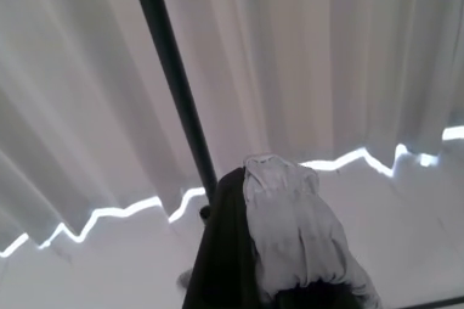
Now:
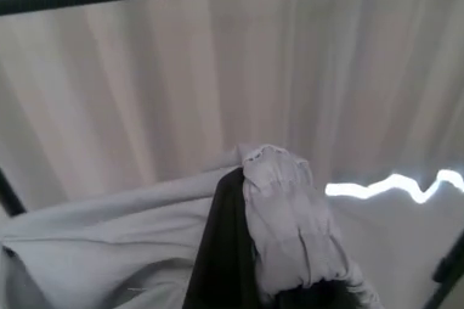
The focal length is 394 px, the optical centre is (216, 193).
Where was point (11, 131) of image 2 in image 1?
[124, 92]
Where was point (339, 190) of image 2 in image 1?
[456, 133]
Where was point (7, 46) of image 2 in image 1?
[122, 4]
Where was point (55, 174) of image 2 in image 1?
[162, 134]
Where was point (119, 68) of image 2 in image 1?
[228, 16]
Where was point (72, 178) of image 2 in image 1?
[178, 137]
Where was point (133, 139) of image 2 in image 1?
[238, 92]
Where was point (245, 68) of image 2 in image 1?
[359, 2]
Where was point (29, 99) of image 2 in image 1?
[140, 57]
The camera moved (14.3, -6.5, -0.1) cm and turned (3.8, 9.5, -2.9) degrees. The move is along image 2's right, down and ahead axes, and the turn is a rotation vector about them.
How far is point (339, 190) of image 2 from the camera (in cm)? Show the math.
Match in image 1: (456, 133)
Lens distortion: small
Without the rotation = (456, 133) rotated by (-3.8, -9.5, 2.9) degrees = (375, 173)
Parallax in x = 375 − 339 = 36 px
Pixels from centre = 375 − 216 = 159 px
Depth = (focal length × move right − pixels from centre × move ahead) / parallax = (394 × 14.3 − 159 × (-0.1)) / 36 = (5634.2 − (-15.9)) / 36 = 5650.1 / 36 = 156.9 cm
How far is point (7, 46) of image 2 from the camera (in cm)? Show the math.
Match in image 1: (122, 4)
Lens distortion: small
Without the rotation = (122, 4) rotated by (-3.8, -9.5, 2.9) degrees = (63, 20)
Parallax in x = 63 − 7 = 56 px
Pixels from centre = 63 − 216 = -153 px
Depth = (focal length × move right − pixels from centre × move ahead) / parallax = (394 × 14.3 − (-153) × (-0.1)) / 56 = (5634.2 − 15.3) / 56 = 5618.9 / 56 = 100.3 cm
